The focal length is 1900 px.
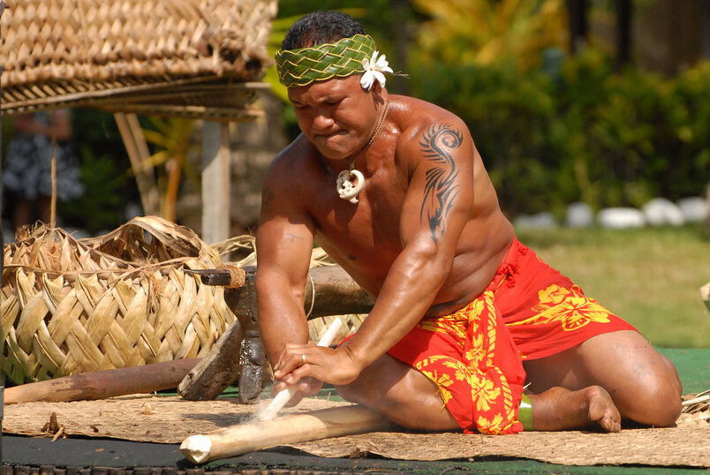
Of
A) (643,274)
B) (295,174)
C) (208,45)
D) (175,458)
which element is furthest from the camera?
(643,274)

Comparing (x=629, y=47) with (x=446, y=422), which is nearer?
(x=446, y=422)

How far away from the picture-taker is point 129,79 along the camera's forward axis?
9586 millimetres

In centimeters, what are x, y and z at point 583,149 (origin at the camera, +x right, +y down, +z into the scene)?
(276, -106, 2297)

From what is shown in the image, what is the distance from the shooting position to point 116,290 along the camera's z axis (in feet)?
24.8

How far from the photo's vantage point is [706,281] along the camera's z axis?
1666cm

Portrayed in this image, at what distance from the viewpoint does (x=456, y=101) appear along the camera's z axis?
76.5ft

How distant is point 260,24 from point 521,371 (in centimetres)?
408

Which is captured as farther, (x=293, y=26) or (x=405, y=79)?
(x=405, y=79)

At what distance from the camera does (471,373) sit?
5887 mm

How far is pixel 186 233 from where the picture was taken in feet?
27.4

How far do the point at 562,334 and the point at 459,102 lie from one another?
56.5 feet

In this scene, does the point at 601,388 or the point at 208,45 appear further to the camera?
the point at 208,45

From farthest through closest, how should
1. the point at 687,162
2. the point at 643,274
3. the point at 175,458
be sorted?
the point at 687,162 → the point at 643,274 → the point at 175,458

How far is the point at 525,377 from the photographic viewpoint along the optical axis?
6.41 meters

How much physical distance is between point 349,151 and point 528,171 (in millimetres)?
17634

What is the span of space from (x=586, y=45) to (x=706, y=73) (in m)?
4.52

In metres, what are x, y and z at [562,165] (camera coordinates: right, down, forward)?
(2.50, -0.87, 22.95)

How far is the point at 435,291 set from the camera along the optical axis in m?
5.40

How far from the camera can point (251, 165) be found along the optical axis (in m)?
17.2

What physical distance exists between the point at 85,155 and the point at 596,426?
14.6 m

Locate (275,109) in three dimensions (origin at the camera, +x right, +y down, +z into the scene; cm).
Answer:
(-73, -118, 1755)

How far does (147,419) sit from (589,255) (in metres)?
13.3
